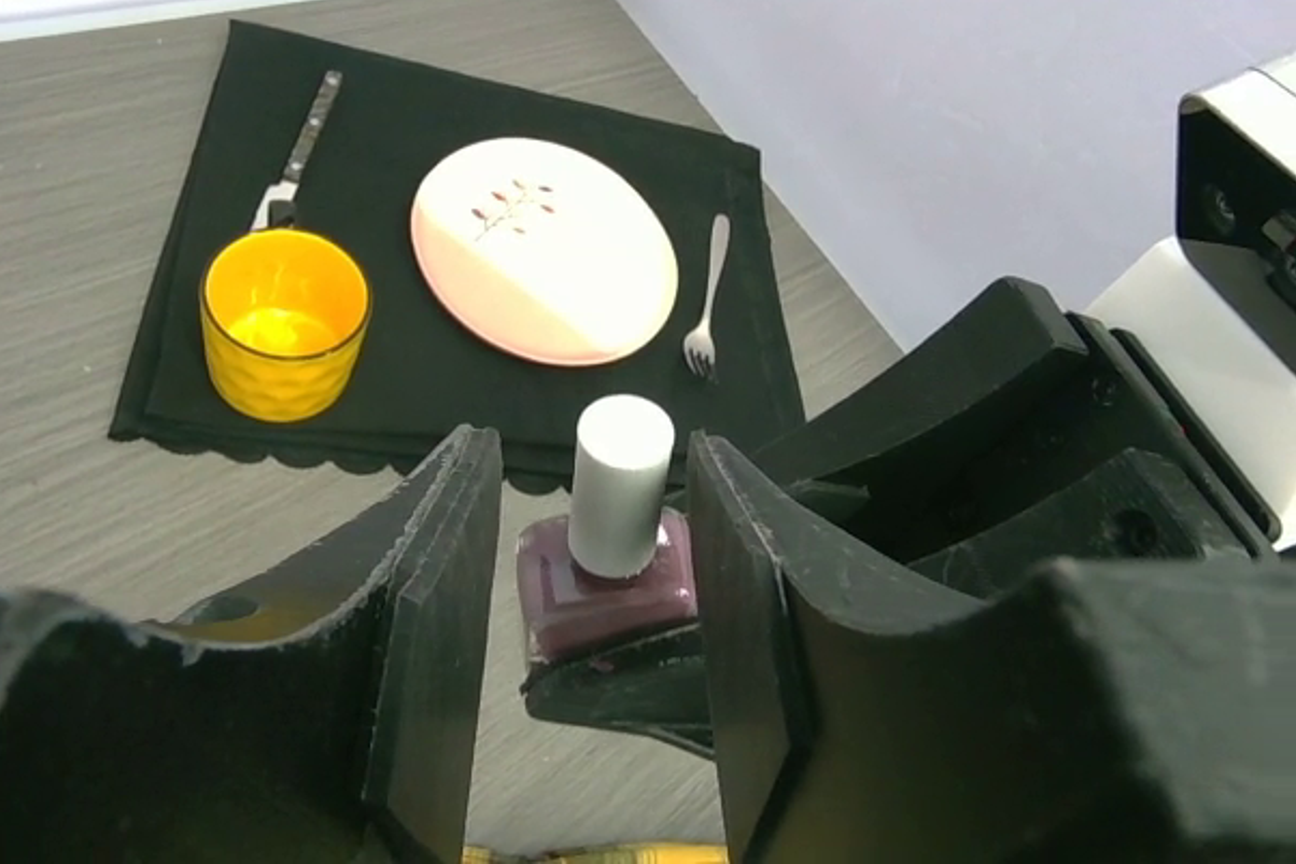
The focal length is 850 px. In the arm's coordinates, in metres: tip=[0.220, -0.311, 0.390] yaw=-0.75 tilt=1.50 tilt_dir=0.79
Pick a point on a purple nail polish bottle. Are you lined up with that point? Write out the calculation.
Purple nail polish bottle: pixel (606, 574)
Where the gripper would land if it went straight down: (592, 454)
Gap right in the image ≈ 0.006 m
Gap up in the image ≈ -0.017 m
Image right, in the arm's axes = (cos(yaw), sin(yaw)) = (cos(-0.75), sin(-0.75)) = (0.732, -0.682)
Image up, in the arm's axes = (-sin(yaw), cos(yaw)) = (0.682, 0.732)
Move = gap right * image right + gap up * image up = 0.006 * (0.732, -0.682) + (-0.017) * (0.682, 0.732) = (-0.007, -0.017) m
Target = tip + move = (0.220, -0.311) + (-0.007, -0.017) = (0.213, -0.328) m
Length of the move = sqrt((-0.007)^2 + (-0.017)^2) = 0.018 m
Lined up (within 0.02 m)? 0.018 < 0.02, so yes
